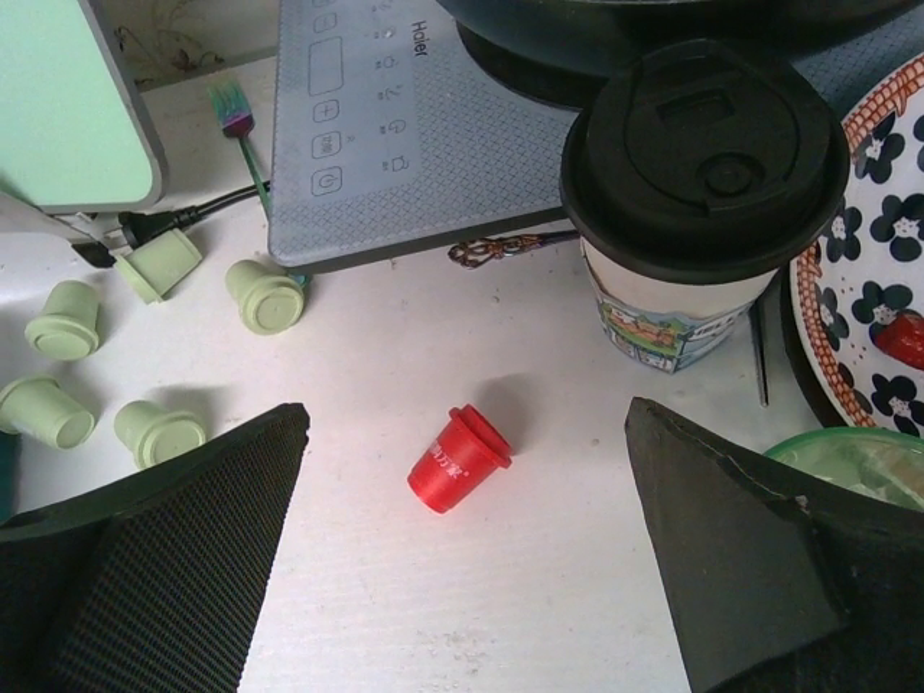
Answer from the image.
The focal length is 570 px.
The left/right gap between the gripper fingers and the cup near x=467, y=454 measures 0.2 inches to the right.
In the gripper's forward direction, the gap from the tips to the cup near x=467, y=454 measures 1.6 inches.
